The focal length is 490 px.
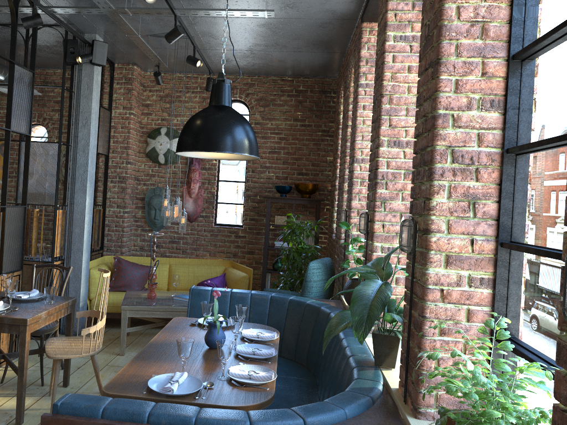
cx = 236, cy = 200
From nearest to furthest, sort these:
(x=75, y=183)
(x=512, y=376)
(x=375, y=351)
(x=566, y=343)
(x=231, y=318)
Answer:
1. (x=566, y=343)
2. (x=512, y=376)
3. (x=375, y=351)
4. (x=231, y=318)
5. (x=75, y=183)

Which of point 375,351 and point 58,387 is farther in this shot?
point 58,387

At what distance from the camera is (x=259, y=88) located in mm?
6672

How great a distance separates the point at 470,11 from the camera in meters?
1.81

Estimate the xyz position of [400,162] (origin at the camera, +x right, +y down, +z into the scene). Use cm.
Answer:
(101, -23, 302)

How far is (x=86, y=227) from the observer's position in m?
5.40

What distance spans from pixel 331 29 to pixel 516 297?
3666 mm

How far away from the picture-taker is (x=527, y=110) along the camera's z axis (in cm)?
172

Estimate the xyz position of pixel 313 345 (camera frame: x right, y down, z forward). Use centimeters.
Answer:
(57, 109, 367)

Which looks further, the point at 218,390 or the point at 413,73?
the point at 413,73

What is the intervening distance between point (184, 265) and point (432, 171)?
4967mm

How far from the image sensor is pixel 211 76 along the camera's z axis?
266 inches

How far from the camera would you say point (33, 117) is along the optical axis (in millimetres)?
7019

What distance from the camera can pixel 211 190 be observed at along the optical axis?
674 centimetres

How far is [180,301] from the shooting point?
16.7ft

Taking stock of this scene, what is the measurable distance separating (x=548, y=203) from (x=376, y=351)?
116 cm

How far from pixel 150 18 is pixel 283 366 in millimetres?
3440

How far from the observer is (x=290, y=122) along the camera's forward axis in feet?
21.8

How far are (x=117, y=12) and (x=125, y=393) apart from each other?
3297 mm

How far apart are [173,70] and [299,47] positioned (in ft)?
6.67

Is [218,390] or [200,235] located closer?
[218,390]

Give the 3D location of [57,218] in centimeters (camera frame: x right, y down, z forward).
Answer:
(-192, 20, 522)

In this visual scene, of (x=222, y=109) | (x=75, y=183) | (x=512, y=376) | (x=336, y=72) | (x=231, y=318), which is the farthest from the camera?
(x=336, y=72)
